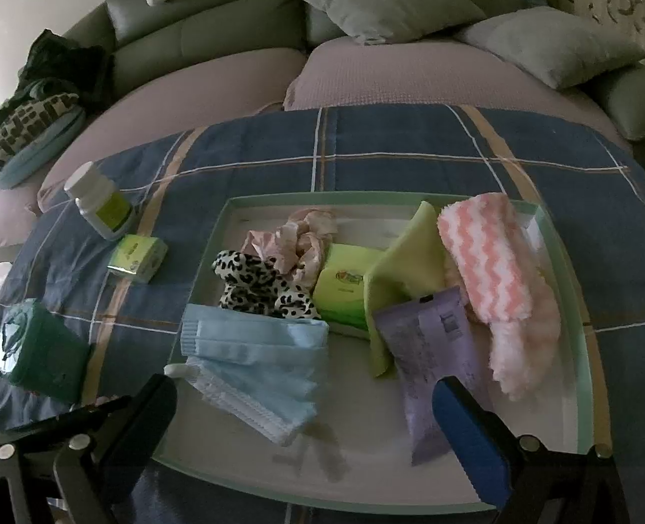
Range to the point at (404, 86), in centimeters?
about 47.1cm
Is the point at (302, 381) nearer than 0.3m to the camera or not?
yes
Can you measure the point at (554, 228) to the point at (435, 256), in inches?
about 6.3in
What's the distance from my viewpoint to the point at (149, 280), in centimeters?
about 27.9cm
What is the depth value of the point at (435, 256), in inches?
about 8.4in
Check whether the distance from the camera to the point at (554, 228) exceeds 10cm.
yes
